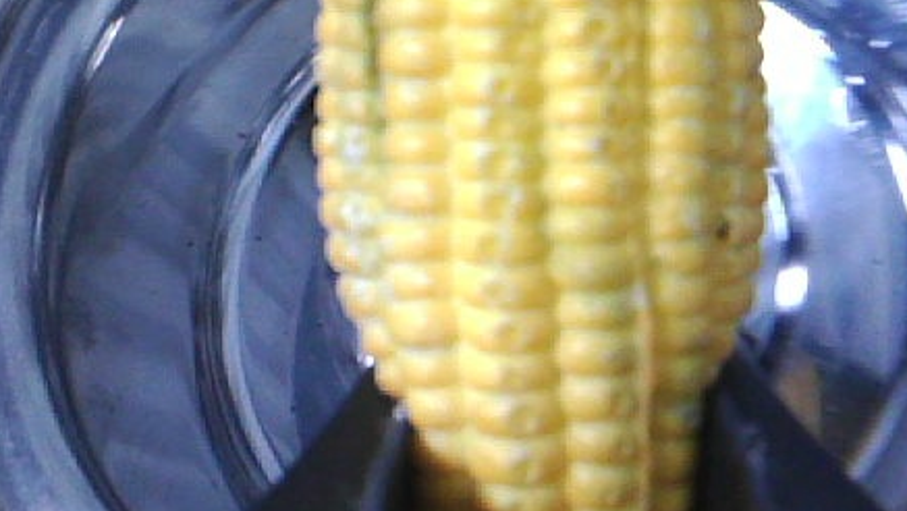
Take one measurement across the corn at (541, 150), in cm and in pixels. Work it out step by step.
Actual size ≈ 4.0 cm
Edge pixels: (318, 150), (764, 150)
Apparent size = 764 − 318 = 446 px
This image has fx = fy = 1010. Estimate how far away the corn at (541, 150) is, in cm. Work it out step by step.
Depth = focal length × actual size ÷ apparent size = 1010 × 4.0 ÷ 446 = 9.1 cm
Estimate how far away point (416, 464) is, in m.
0.089
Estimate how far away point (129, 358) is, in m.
0.238
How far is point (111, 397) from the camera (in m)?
0.222
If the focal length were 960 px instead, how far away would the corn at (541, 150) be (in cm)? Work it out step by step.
Depth = focal length × actual size ÷ apparent size = 960 × 4.0 ÷ 446 = 8.6 cm
